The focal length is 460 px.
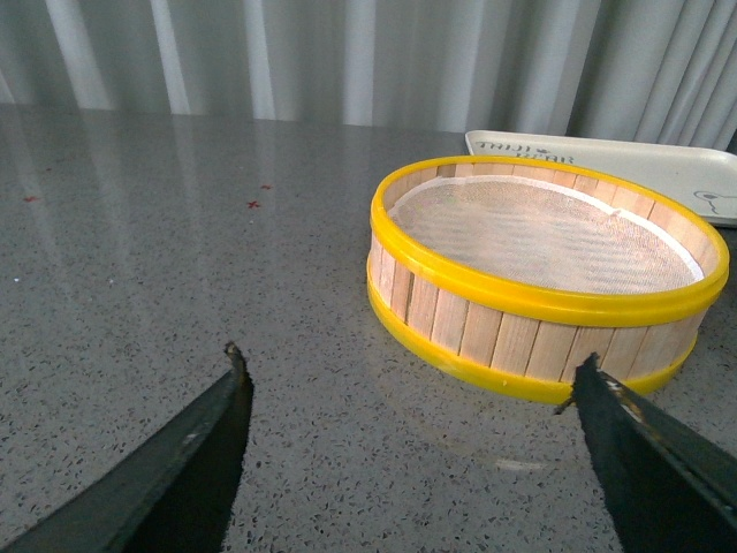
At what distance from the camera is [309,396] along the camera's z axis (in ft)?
0.78

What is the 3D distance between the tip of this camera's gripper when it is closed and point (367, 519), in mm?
110

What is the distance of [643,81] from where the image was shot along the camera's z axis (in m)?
0.66

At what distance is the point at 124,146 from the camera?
23.52 inches

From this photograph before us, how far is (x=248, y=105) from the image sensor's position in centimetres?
73.8

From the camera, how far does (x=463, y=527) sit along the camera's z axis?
182 mm

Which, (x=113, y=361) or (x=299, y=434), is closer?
(x=299, y=434)

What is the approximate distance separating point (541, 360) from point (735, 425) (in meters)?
0.11

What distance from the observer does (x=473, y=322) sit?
9.18 inches

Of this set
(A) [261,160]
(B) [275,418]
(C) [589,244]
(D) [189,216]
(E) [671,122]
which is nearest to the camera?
(B) [275,418]

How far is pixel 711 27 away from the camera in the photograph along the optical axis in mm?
605

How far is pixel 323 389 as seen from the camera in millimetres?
243

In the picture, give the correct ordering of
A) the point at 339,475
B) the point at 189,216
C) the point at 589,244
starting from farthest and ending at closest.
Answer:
1. the point at 189,216
2. the point at 589,244
3. the point at 339,475

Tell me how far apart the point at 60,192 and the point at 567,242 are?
471 mm

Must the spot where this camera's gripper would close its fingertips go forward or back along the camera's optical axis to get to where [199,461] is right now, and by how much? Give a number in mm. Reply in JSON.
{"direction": "back", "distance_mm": 27}

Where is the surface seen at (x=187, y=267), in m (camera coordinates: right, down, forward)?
(-0.134, -0.012, 0.341)

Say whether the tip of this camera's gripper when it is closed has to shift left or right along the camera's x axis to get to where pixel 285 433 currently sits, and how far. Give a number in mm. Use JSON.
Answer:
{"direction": "left", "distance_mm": 48}

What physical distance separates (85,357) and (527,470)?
0.783 ft

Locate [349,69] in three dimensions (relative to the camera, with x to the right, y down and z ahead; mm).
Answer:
(-28, -320, 685)

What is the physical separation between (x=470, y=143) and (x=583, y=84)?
0.20 metres

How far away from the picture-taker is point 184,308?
0.979 feet

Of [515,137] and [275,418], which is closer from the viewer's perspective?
[275,418]

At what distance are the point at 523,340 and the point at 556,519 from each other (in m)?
0.08

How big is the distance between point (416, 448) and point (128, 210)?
13.95 inches

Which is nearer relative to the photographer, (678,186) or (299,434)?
(299,434)

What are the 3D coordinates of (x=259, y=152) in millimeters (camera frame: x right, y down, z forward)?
(-142, -172, 603)

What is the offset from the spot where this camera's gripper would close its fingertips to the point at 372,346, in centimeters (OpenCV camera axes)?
(-0.6, 1.6, 17.4)
